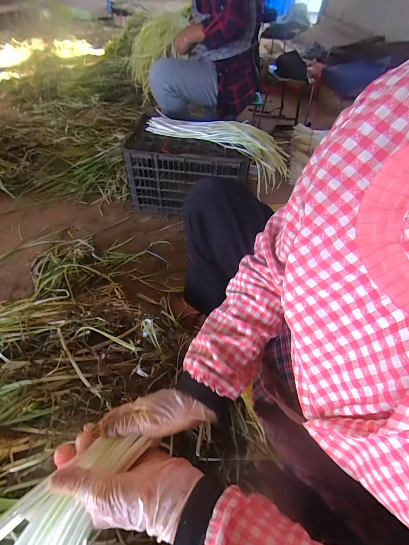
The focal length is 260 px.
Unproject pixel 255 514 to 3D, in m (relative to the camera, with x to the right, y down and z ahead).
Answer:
(0.047, 0.225, 0.238)

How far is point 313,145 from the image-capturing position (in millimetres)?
1438

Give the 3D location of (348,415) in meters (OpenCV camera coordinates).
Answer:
(0.125, 0.124, 0.223)

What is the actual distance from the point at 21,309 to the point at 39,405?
0.20m

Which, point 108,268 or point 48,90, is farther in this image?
point 48,90

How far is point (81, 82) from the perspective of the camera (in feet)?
6.08

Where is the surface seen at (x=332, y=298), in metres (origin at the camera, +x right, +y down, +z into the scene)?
(0.112, 0.023, 0.224)

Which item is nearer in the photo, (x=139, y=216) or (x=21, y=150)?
(x=139, y=216)

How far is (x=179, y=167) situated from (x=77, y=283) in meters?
0.55

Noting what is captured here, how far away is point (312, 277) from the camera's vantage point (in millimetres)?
223

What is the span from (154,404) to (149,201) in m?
0.94

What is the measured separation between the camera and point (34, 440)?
39.9cm

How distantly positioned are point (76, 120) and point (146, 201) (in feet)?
3.33

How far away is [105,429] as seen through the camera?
289 millimetres

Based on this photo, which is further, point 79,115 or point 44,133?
point 79,115

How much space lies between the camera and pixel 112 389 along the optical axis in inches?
17.91

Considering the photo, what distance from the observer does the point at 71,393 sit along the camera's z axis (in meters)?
0.45

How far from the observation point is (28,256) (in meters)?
0.93

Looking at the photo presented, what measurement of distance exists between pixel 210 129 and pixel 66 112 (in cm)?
119.9

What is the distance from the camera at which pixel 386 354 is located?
0.625 feet

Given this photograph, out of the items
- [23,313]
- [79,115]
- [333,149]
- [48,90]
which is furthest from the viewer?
[48,90]

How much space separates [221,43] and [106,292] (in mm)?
1301

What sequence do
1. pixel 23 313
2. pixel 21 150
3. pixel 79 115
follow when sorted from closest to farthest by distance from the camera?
pixel 23 313 → pixel 21 150 → pixel 79 115
